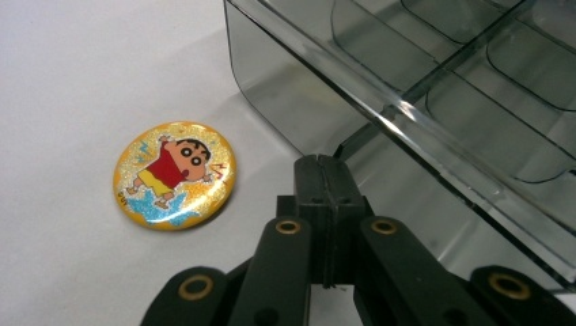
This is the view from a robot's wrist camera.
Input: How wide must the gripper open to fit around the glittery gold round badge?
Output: I'd say 1.7 in.
